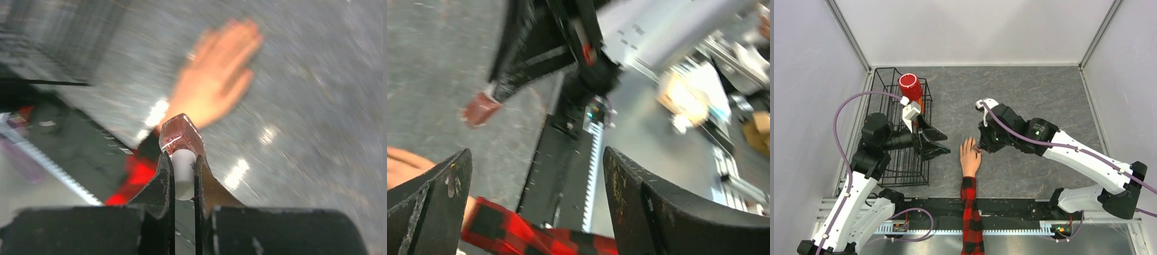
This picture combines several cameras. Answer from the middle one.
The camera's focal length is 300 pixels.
Determine the distance from the bottle near (479, 109) to the sleeve near (544, 244).
Estimated: 23.1 centimeters.

How long is the bottle near (479, 109)?
That's around 3.3 centimeters.

I'm trying to tell which is farther from the camera, the sleeve near (544, 244) or the bottle near (479, 109).
My answer is the sleeve.

